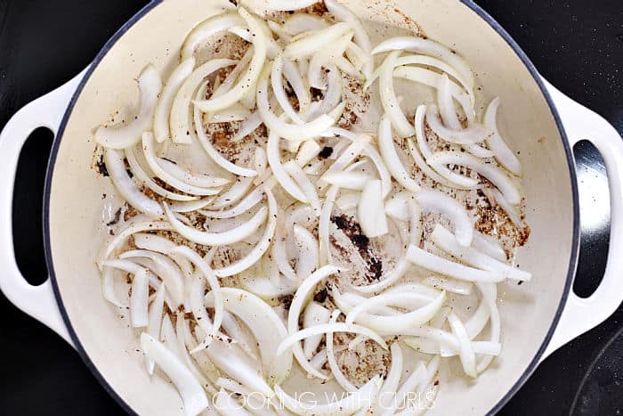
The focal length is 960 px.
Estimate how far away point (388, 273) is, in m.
0.61
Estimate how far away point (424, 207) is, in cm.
61.2
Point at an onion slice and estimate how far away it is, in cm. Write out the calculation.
Location: (247, 75)
Opposite edges: (217, 110), (262, 28)
Size in the image = √((262 − 217)² + (110 − 28)²) = 94 px
Real size ≈ 5.8 cm
Depth = focal length × real size / size in the image = 960 × 5.8 / 94 = 59.2 cm
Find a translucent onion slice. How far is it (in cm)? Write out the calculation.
Location: (297, 312)
Opposite edges: (298, 362), (318, 269)
Size in the image = √((318 − 298)² + (362 − 269)²) = 95 px
Real size ≈ 5.9 cm
Depth = focal length × real size / size in the image = 960 × 5.9 / 95 = 59.6 cm
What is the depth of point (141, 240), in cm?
60.1
